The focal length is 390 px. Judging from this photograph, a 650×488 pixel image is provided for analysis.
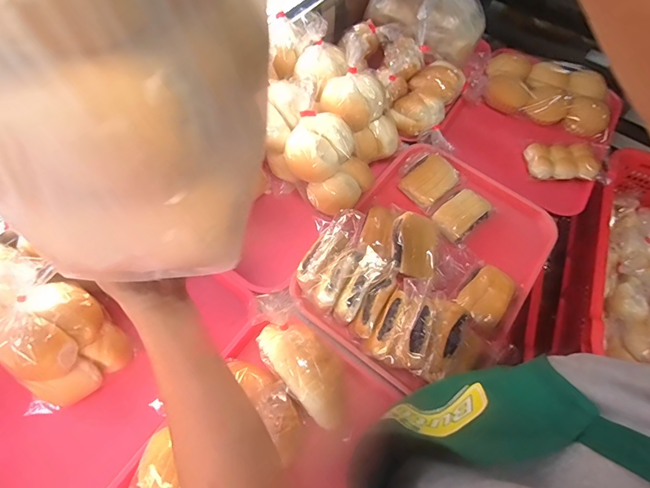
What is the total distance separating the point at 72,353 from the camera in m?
0.442

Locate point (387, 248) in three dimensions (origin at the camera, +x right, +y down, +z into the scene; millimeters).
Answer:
(99, 7, 608)

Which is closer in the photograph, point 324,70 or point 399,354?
point 399,354

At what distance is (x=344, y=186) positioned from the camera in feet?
2.013

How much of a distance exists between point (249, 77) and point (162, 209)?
0.375 ft

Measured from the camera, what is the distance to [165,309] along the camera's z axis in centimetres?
36.8

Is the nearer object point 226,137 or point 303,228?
point 226,137

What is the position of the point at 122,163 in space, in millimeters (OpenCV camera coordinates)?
(-107, -42, 204)

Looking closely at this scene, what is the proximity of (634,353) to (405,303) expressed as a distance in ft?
1.545

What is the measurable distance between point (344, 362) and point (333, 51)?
19.85 inches

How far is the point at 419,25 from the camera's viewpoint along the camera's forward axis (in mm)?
784

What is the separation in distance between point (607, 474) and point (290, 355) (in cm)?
33.0

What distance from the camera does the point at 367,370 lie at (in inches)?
21.24

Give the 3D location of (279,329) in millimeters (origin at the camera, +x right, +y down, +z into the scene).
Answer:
(-56, 106, 482)

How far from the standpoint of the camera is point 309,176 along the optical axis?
1.982ft

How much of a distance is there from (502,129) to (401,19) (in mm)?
314

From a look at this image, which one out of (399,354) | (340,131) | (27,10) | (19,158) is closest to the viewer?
(27,10)

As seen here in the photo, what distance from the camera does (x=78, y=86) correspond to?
175 mm

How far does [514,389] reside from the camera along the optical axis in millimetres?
281

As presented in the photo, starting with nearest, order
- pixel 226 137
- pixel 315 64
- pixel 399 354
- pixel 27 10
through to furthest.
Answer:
pixel 27 10 < pixel 226 137 < pixel 399 354 < pixel 315 64

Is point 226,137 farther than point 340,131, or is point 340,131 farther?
point 340,131

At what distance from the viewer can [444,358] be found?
1.673ft

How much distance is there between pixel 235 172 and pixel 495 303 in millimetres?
466
